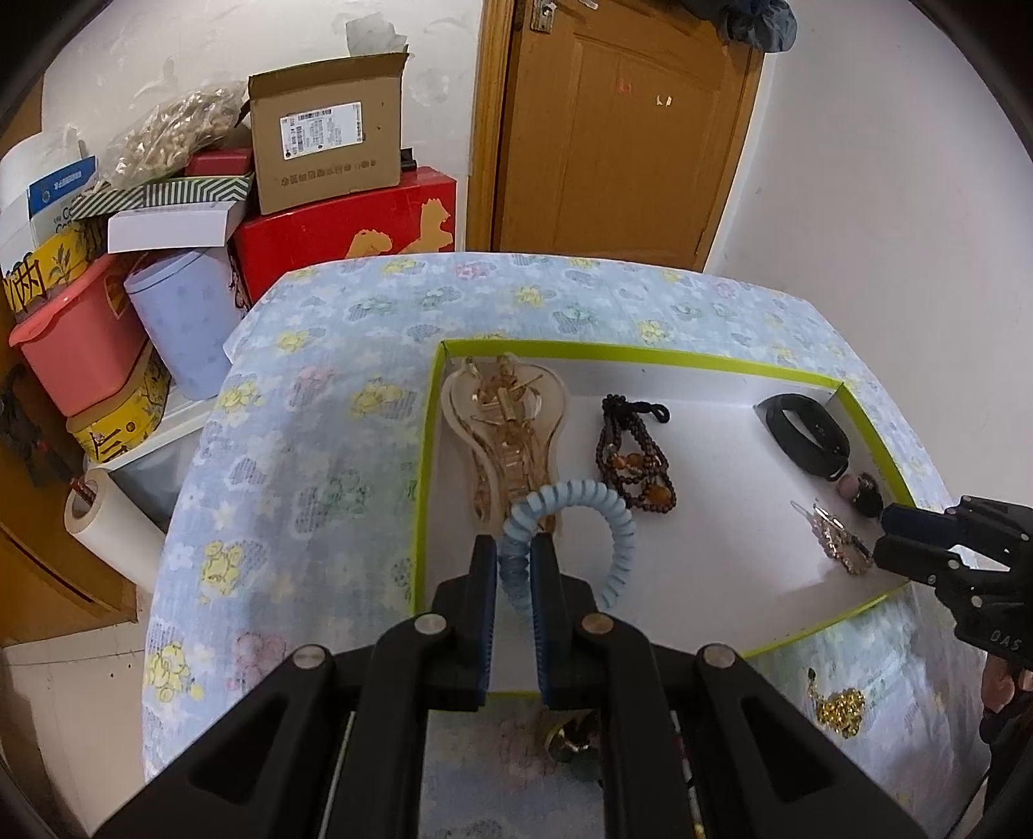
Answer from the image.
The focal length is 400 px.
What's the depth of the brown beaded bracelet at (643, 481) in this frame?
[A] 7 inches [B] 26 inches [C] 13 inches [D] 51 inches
[A] 7 inches
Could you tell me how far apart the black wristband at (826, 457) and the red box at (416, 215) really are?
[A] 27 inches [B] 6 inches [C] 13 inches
[A] 27 inches
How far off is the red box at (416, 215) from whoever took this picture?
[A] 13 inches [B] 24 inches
[B] 24 inches
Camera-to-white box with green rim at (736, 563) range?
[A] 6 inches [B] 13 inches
[A] 6 inches
